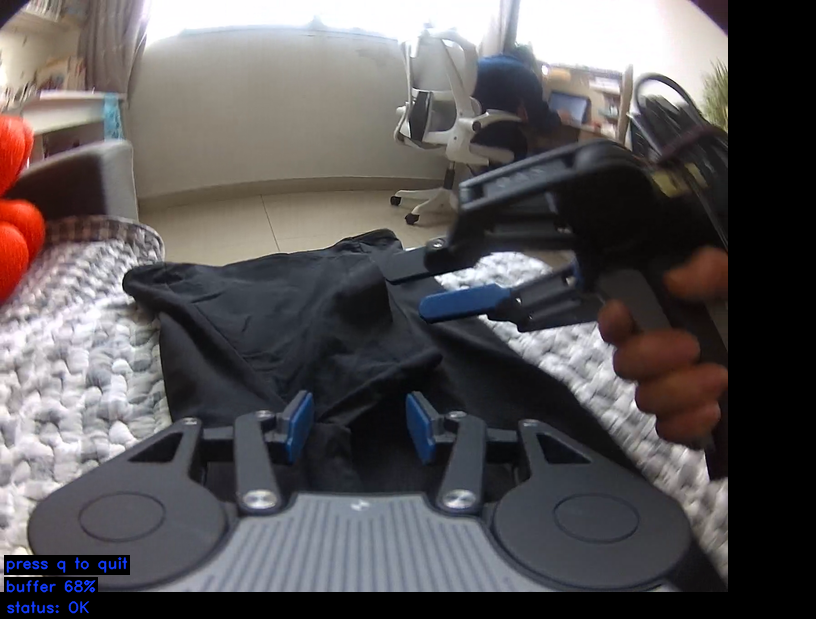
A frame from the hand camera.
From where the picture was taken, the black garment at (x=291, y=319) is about 22 cm away.
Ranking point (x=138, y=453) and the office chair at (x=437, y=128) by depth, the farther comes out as the office chair at (x=437, y=128).
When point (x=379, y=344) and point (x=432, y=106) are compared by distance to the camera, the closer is point (x=379, y=344).
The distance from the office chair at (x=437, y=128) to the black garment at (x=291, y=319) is 156 cm.
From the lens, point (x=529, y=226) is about 12 cm away.
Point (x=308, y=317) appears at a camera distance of 22 cm.
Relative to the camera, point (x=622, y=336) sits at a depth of 11 cm.
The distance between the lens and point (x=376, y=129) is 187 cm.
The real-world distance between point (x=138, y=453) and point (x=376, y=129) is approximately 218 cm.
